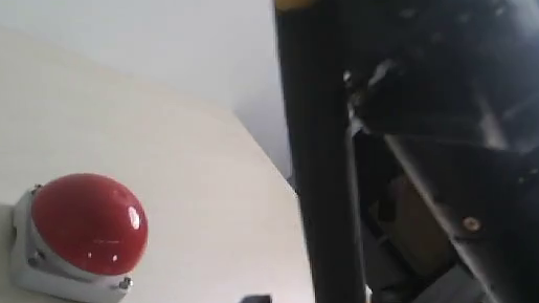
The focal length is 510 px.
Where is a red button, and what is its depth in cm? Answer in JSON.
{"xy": [88, 222], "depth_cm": 37.7}
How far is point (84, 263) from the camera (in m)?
0.376
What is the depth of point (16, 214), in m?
0.407
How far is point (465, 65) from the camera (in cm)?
15.0
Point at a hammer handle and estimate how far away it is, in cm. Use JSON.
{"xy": [316, 176], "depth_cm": 10.6}
